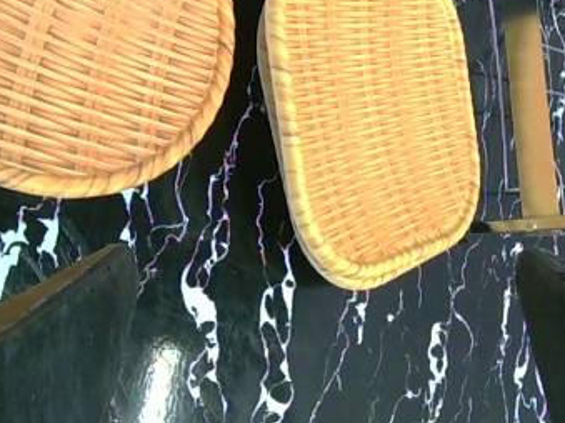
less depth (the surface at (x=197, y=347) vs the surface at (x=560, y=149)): surface at (x=197, y=347)
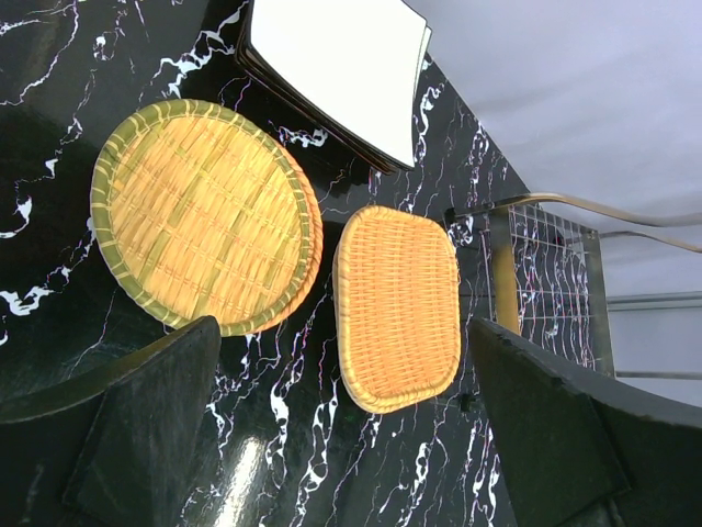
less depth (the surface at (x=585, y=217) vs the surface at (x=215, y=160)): surface at (x=215, y=160)
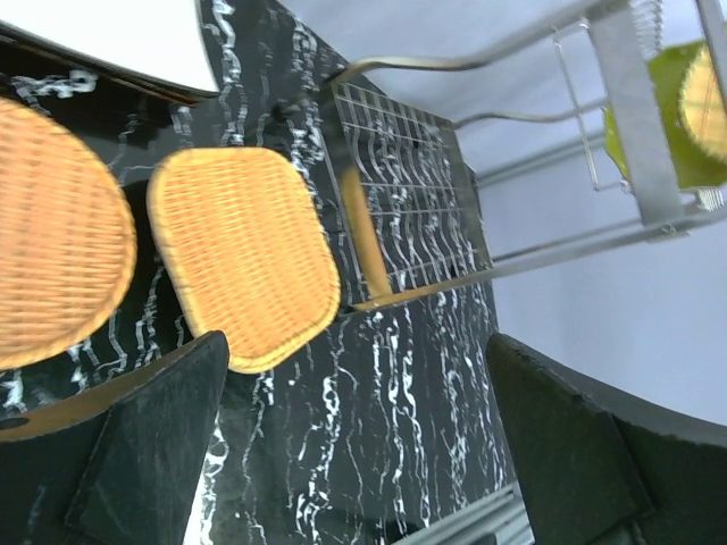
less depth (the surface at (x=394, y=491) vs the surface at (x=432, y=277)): surface at (x=394, y=491)
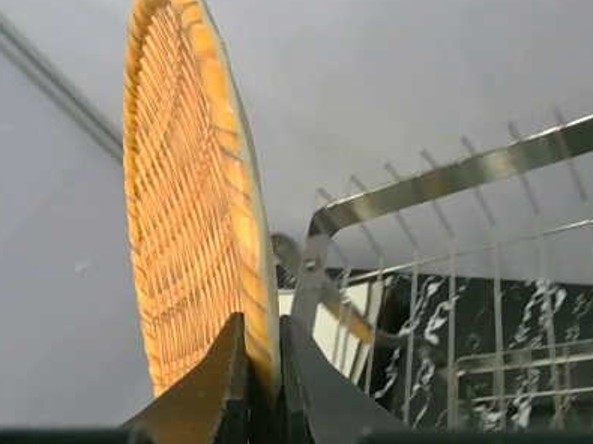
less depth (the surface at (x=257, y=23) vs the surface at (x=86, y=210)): surface at (x=257, y=23)
